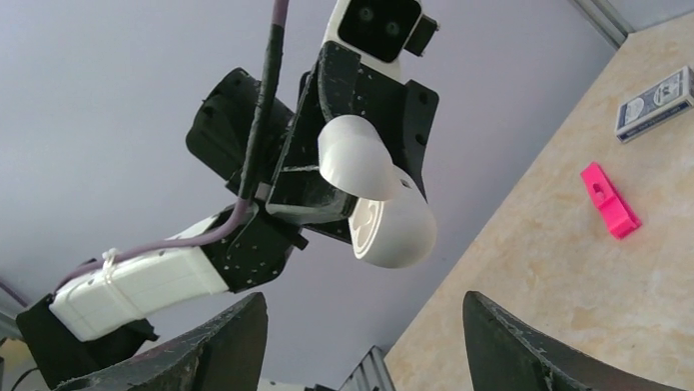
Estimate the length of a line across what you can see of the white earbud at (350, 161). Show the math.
Actual size ≈ 2.3 cm
Opposite edges: (319, 171), (387, 150)
Size in pixels = √((387 - 319)² + (171 - 150)²) = 71 px
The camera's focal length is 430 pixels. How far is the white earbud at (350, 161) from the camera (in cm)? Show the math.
Depth = focal length × actual size / size in pixels = 430 × 2.3 / 71 = 13.9 cm
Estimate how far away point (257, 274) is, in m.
0.353
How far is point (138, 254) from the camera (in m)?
0.385
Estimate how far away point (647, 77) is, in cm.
60.7
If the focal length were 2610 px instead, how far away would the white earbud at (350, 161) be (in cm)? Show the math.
Depth = focal length × actual size / size in pixels = 2610 × 2.3 / 71 = 84.5 cm
